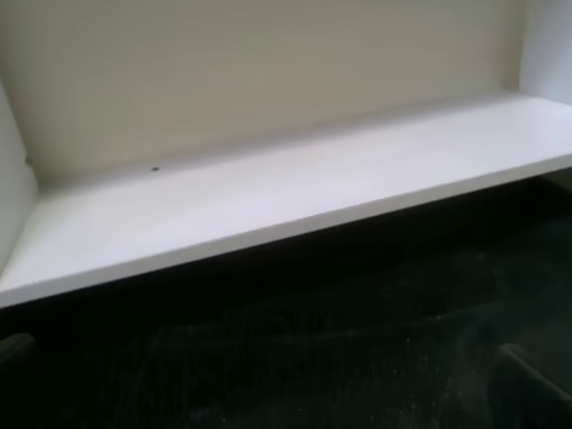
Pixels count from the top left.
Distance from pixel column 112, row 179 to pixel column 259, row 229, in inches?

7.7 in

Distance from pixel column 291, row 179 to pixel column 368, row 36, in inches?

7.8 in

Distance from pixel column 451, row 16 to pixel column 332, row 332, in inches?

14.3 in

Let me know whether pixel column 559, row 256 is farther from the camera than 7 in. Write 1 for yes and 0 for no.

1

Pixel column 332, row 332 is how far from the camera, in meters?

0.336 m

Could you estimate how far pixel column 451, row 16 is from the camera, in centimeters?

49.4 cm

